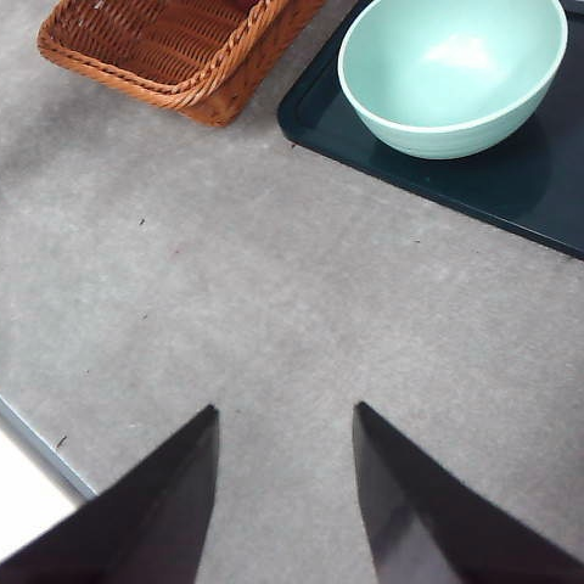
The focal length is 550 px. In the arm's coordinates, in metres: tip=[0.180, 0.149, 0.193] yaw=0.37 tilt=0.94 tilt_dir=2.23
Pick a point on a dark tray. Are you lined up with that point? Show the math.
Dark tray: pixel (574, 183)
Going straight down, the gripper lands at: (408, 518)
Gap right in the image: about 0.109 m
Gap up in the image: about 0.167 m
Image right, in the arm's axes = (cos(yaw), sin(yaw)) = (cos(0.37), sin(0.37)) = (0.932, 0.362)
Image up, in the arm's axes = (-sin(yaw), cos(yaw)) = (-0.362, 0.932)
Move = gap right * image right + gap up * image up = 0.109 * (0.932, 0.362) + 0.167 * (-0.362, 0.932) = (0.041, 0.195) m
Target = tip + move = (0.180, 0.149) + (0.041, 0.195) = (0.221, 0.344) m
Length of the move = sqrt(0.041^2 + 0.195^2) = 0.199 m
Lined up (within 0.02 m)? 0.199 >= 0.02, so no
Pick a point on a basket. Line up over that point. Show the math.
Basket: pixel (194, 57)
Going straight down, the gripper lands at: (408, 518)
Gap right in the image: about -0.131 m
Gap up in the image: about 0.347 m
Image right, in the arm's axes = (cos(yaw), sin(yaw)) = (cos(0.37), sin(0.37)) = (0.932, 0.362)
Image up, in the arm's axes = (-sin(yaw), cos(yaw)) = (-0.362, 0.932)
Move = gap right * image right + gap up * image up = -0.131 * (0.932, 0.362) + 0.347 * (-0.362, 0.932) = (-0.248, 0.276) m
Target = tip + move = (0.180, 0.149) + (-0.248, 0.276) = (-0.068, 0.425) m
Length of the move = sqrt((-0.248)^2 + 0.276^2) = 0.371 m
Lined up before the move (within 0.02 m)? 0.371 >= 0.02, so no
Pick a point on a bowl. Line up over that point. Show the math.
Bowl: pixel (442, 78)
Going straight down, the gripper lands at: (408, 518)
Gap right in the image: about 0.051 m
Gap up in the image: about 0.262 m
Image right, in the arm's axes = (cos(yaw), sin(yaw)) = (cos(0.37), sin(0.37)) = (0.932, 0.362)
Image up, in the arm's axes = (-sin(yaw), cos(yaw)) = (-0.362, 0.932)
Move = gap right * image right + gap up * image up = 0.051 * (0.932, 0.362) + 0.262 * (-0.362, 0.932) = (-0.047, 0.263) m
Target = tip + move = (0.180, 0.149) + (-0.047, 0.263) = (0.133, 0.412) m
Length of the move = sqrt((-0.047)^2 + 0.263^2) = 0.267 m
Lined up before the move (within 0.02 m)? 0.267 >= 0.02, so no
